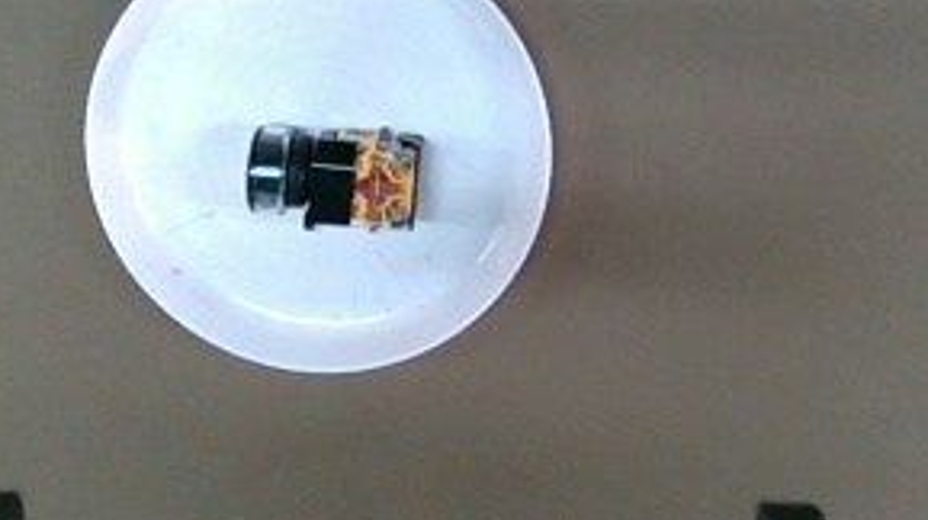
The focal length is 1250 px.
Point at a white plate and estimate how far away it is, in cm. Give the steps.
Position in the image: (316, 27)
Opposite edges: (88, 146), (550, 146)
Span in pixels = 550 − 88 = 462 px
Physical span ≈ 18.5 cm
Depth = focal length × physical span / span in pixels = 1250 × 18.5 / 462 = 50.1 cm
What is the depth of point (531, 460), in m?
0.529
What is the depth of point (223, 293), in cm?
51.5
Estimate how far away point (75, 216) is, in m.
0.519
